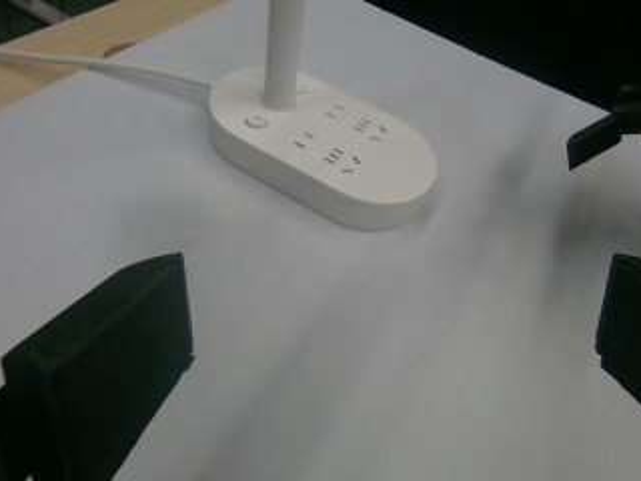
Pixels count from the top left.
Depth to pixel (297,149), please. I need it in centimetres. 30.2 centimetres
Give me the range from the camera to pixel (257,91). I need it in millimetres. 332 millimetres
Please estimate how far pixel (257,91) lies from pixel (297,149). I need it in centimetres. 6.7 centimetres
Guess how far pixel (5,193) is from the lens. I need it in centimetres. 28.4 centimetres
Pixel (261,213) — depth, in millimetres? 303 millimetres
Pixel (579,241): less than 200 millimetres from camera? no
